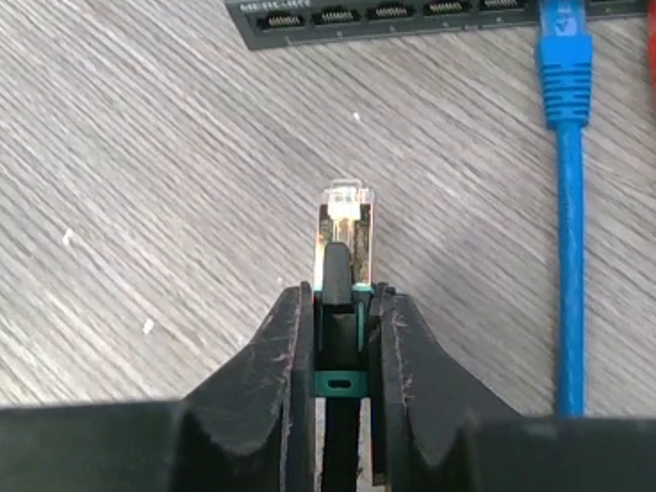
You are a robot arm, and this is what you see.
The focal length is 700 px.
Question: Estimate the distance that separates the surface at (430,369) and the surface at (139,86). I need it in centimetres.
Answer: 13.7 centimetres

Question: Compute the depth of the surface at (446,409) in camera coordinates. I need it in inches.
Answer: 3.3 inches

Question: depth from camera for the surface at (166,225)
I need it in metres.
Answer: 0.190 metres

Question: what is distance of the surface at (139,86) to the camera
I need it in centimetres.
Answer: 20.0 centimetres

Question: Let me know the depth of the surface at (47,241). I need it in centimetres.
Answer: 19.4 centimetres

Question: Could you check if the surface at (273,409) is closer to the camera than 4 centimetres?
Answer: no

